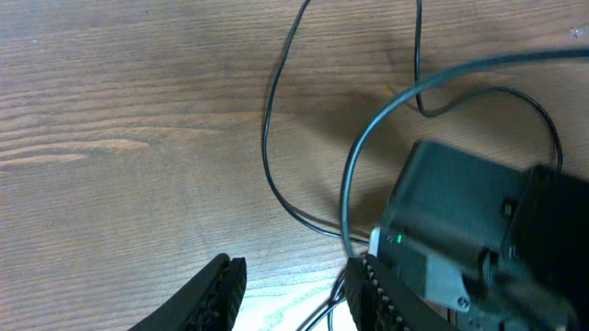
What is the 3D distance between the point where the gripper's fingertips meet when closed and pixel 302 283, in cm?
23.2

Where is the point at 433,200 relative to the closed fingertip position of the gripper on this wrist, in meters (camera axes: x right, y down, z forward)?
(0.061, -0.018, 0.036)

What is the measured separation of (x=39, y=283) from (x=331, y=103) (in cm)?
34.4

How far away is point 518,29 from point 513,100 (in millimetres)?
100

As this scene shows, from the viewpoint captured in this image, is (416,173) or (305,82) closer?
(416,173)

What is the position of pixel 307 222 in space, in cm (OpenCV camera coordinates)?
(1.2, 6.1, 31.9)

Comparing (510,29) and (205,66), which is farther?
(510,29)

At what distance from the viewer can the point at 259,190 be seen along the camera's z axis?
1.043 feet

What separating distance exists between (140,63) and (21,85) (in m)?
0.12

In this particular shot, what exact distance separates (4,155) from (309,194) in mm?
309

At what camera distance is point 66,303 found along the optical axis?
0.923 feet

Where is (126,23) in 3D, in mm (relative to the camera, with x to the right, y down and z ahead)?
(-189, -158, 328)

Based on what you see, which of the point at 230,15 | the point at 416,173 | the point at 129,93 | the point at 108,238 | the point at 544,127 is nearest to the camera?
the point at 416,173

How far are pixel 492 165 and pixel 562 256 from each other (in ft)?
0.14

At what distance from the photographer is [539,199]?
0.12m

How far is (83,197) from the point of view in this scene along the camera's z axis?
29.7 cm

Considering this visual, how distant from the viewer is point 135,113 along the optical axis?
315 mm

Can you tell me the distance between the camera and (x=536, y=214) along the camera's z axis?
0.12 m

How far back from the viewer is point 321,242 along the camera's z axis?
0.32 metres

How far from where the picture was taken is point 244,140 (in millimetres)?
324

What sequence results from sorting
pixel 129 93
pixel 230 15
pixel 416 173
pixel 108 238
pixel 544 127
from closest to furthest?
pixel 416 173
pixel 108 238
pixel 129 93
pixel 230 15
pixel 544 127

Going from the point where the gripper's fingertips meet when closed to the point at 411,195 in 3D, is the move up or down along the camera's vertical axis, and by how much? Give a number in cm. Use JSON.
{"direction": "up", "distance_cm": 2.0}

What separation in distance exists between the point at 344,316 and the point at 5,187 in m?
0.36

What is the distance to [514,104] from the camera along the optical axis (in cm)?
37.0

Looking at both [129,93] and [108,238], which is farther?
[129,93]

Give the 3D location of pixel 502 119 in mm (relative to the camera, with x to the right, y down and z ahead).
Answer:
(254, -58, 365)

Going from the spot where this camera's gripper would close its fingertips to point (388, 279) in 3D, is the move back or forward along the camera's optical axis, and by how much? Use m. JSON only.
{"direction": "back", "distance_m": 0.018}
